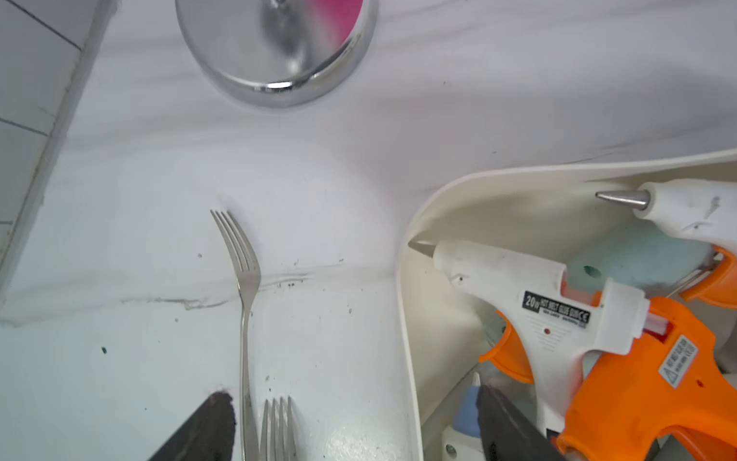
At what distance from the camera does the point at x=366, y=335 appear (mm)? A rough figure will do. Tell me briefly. It's about 237 mm away.
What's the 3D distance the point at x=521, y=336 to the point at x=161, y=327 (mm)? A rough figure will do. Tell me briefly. 241 mm
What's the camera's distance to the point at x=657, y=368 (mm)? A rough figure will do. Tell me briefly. Somewhere near 160 mm.
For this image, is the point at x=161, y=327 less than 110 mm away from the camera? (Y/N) N
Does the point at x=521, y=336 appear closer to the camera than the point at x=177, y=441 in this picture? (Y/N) N
